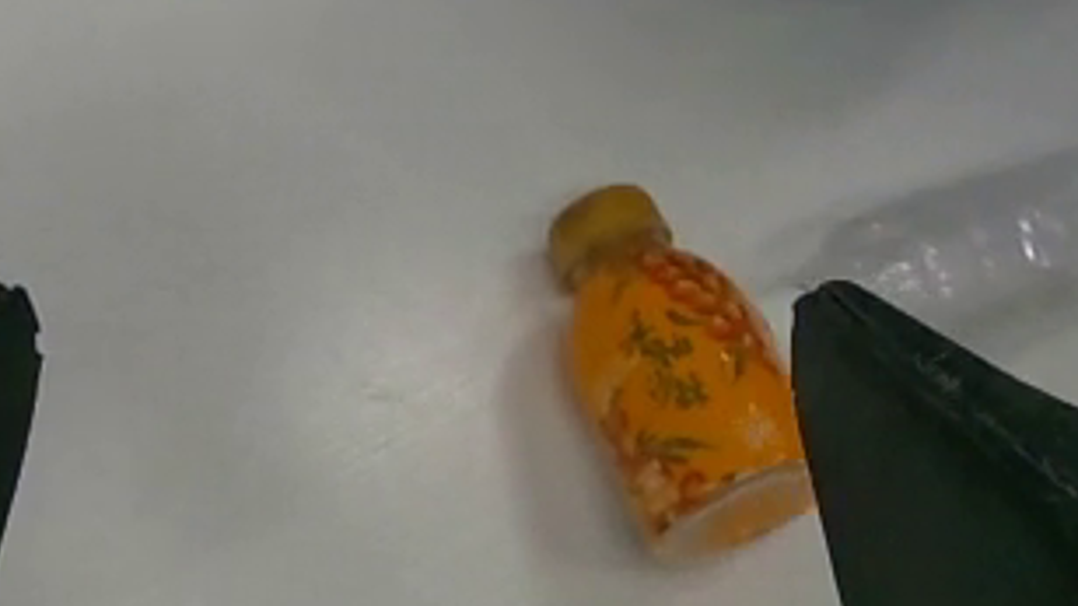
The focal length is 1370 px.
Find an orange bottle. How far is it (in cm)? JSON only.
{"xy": [677, 369], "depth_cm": 40.2}
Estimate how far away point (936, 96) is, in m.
0.600
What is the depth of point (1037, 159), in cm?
55.1
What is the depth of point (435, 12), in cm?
50.8
